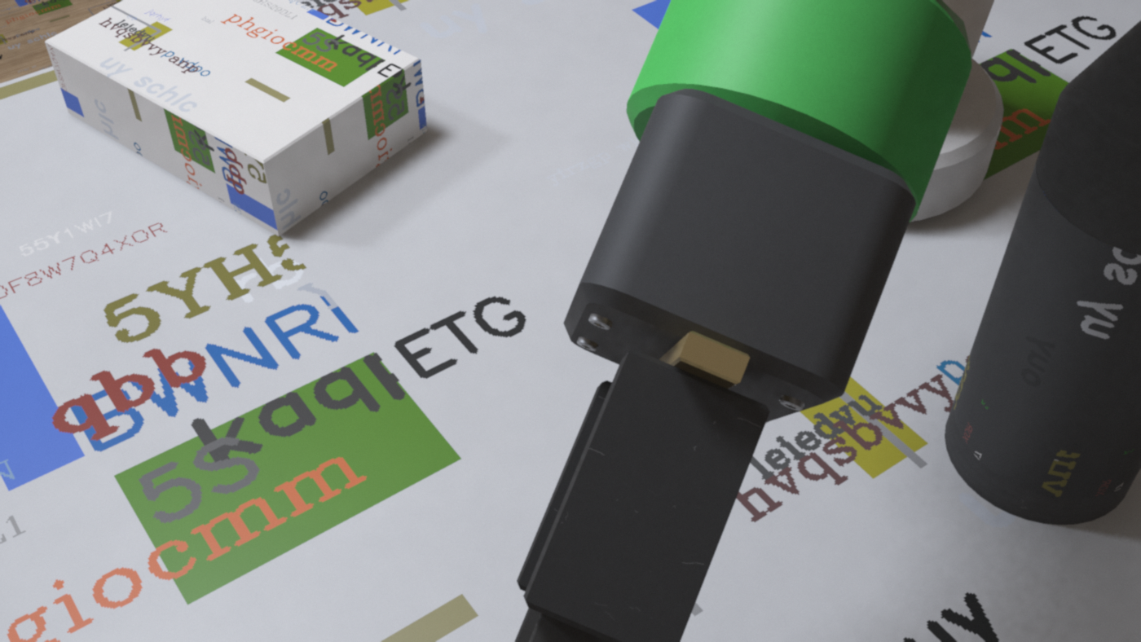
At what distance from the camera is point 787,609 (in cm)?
40.4

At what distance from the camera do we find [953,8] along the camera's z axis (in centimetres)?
26.3

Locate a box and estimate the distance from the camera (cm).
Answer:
(243, 98), 52.9 cm

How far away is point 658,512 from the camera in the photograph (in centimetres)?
23.4

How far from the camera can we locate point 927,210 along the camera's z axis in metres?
0.530

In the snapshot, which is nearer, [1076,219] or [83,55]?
[1076,219]

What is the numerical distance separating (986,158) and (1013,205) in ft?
0.088

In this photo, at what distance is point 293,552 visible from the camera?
0.417m

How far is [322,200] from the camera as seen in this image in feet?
1.770

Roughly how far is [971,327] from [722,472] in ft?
0.950

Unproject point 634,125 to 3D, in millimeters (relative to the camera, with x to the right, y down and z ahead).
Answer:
(15, -44, 285)

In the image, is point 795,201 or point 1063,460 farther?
point 1063,460

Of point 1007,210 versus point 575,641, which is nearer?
point 575,641

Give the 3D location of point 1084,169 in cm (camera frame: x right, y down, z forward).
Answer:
(14.0, -4.1, 34.1)

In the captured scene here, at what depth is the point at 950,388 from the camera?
1.546 ft

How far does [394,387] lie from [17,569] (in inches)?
5.55

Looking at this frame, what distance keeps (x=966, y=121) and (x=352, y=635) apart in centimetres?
32.8

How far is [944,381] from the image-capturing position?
1.554ft
